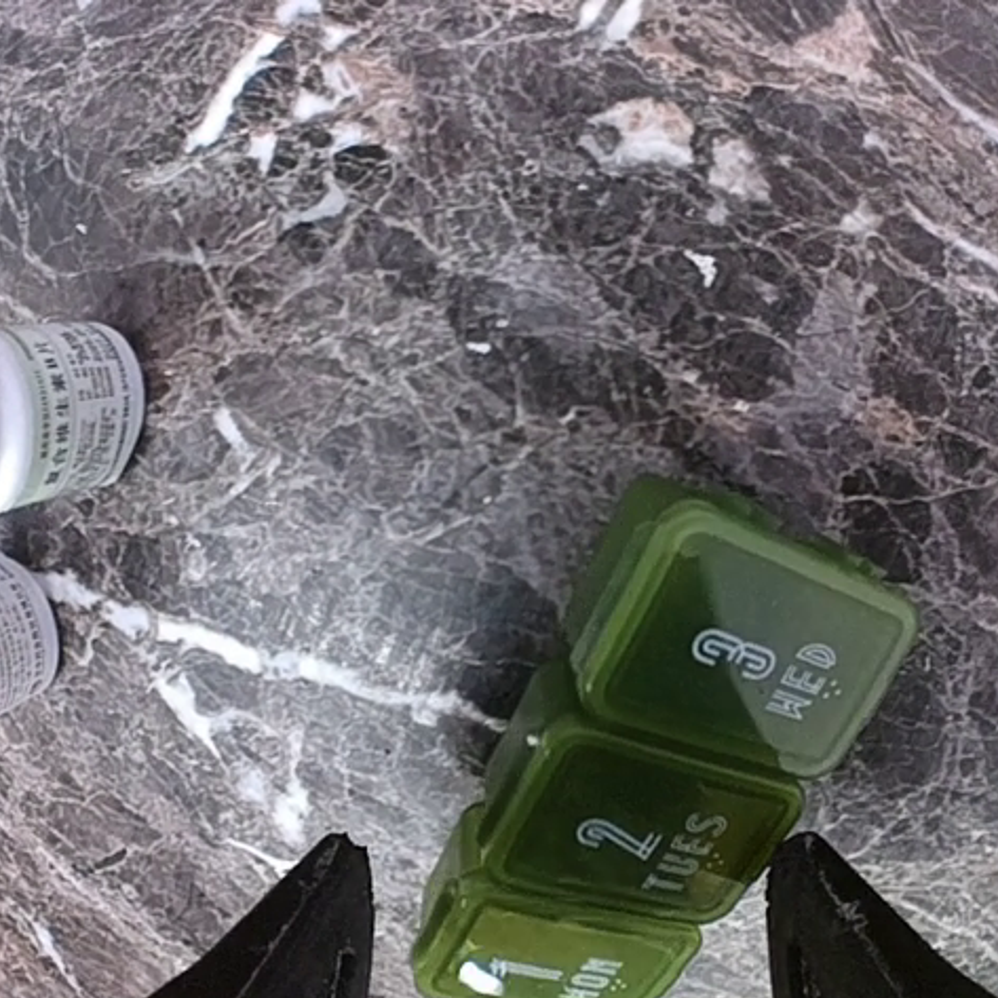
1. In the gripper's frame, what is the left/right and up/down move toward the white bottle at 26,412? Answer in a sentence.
It's 0.080 m to the left and 0.063 m up.
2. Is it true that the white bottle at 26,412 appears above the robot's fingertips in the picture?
Yes.
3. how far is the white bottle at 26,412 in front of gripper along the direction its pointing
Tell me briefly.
Approx. 0.021 m.
